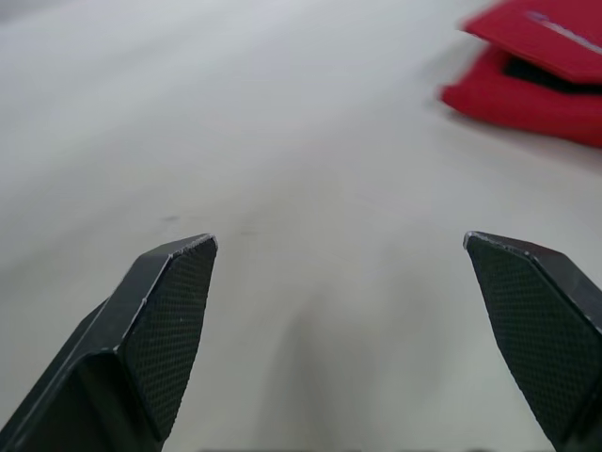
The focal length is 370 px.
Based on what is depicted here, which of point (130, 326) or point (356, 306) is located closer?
point (130, 326)

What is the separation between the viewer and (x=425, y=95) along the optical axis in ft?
0.728

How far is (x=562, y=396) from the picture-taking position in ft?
0.209

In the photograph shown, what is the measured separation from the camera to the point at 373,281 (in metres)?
0.136

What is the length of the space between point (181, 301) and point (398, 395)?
7.3cm

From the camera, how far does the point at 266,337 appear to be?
126 mm

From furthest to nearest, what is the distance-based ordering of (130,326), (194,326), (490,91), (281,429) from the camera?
1. (490,91)
2. (281,429)
3. (194,326)
4. (130,326)

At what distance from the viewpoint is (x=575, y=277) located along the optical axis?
0.219ft

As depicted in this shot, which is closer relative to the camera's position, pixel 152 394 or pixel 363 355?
pixel 152 394

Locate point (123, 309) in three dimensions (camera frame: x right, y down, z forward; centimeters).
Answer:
(-3.0, 1.4, 6.2)

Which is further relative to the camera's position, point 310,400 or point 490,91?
point 490,91

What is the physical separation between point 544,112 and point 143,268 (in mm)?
205

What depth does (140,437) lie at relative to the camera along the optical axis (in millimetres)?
62

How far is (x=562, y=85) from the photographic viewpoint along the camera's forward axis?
0.622ft

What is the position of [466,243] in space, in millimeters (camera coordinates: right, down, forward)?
(45, 5, 100)

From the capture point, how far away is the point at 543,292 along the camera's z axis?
2.69 inches

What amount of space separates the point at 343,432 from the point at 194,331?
5.7 cm

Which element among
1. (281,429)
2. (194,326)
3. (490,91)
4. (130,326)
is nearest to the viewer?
(130,326)

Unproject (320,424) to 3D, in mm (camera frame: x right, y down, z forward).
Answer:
(5, 59, 108)

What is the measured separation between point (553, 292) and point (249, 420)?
3.40 inches

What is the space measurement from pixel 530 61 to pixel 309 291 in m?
0.165

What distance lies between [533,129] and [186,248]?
0.195 m

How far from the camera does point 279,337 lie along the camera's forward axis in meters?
0.127
